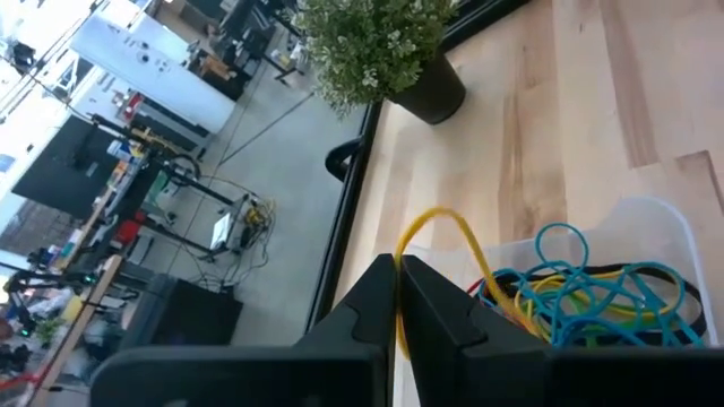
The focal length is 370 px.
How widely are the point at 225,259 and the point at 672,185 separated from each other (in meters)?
3.30

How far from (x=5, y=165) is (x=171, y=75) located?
6.491ft

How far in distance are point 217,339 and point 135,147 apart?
1.56 meters

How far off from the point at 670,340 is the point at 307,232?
2.28 m

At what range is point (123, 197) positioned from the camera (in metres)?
2.67

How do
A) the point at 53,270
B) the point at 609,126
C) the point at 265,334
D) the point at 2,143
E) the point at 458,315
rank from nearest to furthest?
the point at 458,315 < the point at 609,126 < the point at 265,334 < the point at 53,270 < the point at 2,143

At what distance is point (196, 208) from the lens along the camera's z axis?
4165 mm

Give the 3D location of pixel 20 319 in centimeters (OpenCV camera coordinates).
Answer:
(-234.0, 76.5, 246.7)

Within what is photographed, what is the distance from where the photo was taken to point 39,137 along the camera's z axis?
3.94 metres

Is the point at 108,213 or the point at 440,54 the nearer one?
the point at 440,54

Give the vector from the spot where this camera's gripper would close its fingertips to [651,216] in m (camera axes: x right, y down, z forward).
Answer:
(0.179, -0.013, 0.130)

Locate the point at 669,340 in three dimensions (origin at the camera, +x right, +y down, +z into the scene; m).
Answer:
(0.153, 0.068, 0.183)

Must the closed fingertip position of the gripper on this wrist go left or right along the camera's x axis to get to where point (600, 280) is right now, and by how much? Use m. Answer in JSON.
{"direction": "right", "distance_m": 0.126}

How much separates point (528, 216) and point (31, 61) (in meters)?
5.33

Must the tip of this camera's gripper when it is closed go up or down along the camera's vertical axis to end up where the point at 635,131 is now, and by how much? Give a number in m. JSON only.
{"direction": "up", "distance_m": 0.076}

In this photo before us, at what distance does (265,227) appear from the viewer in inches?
115.03

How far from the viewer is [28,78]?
3.85 m

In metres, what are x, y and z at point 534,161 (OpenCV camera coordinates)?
(0.152, -0.041, 0.327)

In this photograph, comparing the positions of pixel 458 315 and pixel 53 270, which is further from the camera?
pixel 53 270

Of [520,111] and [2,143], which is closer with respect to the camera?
[520,111]

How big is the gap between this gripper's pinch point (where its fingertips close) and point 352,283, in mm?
336

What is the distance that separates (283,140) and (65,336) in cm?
224.9

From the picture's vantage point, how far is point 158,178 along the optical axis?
2.93 metres

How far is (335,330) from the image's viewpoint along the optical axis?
0.06m

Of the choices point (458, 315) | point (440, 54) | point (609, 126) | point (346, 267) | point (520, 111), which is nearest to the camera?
point (458, 315)

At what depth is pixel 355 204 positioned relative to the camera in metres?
0.51

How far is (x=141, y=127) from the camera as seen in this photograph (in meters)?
4.56
